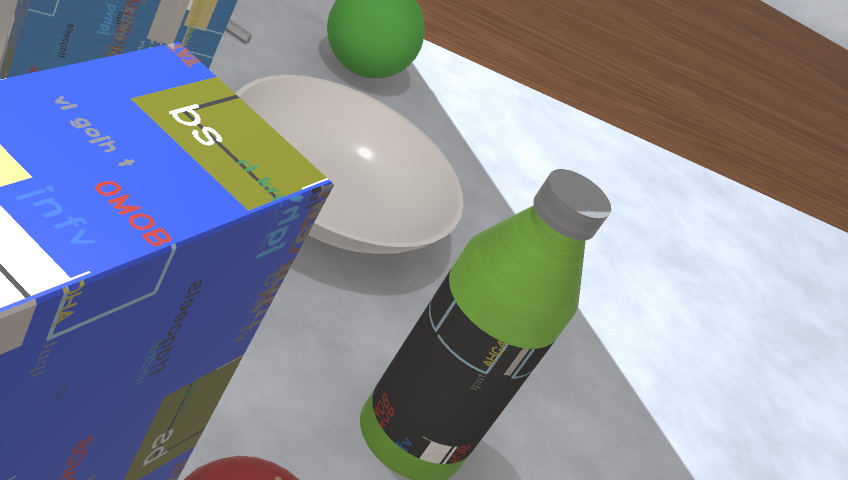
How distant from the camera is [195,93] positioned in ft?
0.992

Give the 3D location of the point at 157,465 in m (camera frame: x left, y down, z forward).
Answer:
(0.078, 0.066, 0.348)

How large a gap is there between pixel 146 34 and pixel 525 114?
1.344ft

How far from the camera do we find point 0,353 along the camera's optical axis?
23.1 centimetres

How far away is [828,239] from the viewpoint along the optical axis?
0.970m

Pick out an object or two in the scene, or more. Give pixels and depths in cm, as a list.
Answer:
- ball [376,35]: 77.8 cm

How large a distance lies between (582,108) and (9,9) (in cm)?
185.1

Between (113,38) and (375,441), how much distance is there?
0.221 meters

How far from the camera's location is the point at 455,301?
51.5 centimetres

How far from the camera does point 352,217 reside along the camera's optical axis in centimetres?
69.0

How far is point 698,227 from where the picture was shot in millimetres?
883

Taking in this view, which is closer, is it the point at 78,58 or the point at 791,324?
the point at 78,58

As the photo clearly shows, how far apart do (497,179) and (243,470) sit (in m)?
0.397

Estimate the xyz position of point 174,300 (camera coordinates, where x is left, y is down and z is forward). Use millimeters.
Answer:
(58, 14, 276)

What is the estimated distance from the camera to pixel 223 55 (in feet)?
2.505

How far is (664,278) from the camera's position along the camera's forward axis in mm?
806

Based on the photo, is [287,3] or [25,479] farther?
[287,3]

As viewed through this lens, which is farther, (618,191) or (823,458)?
(618,191)
